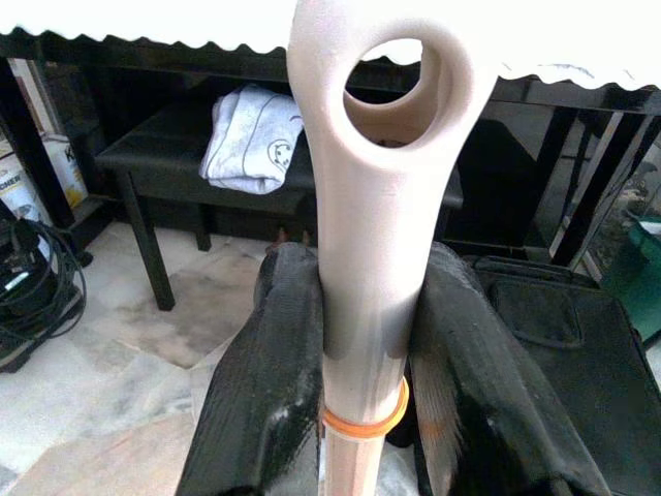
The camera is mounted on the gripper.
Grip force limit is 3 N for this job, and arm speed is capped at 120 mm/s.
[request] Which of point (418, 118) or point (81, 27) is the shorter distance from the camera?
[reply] point (418, 118)
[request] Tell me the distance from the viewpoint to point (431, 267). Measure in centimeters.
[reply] 8.4 centimetres
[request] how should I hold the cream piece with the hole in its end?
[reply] Keep a firm, even grip on the shaft so it doesn't twist or slip, without squeezing hard enough to mark it.
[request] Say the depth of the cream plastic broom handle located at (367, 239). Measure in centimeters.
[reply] 6.9 centimetres
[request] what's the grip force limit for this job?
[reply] The grip force limit is 3 N.
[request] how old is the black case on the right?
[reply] Can't tell its age from the photo.
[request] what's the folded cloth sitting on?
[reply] The black bench
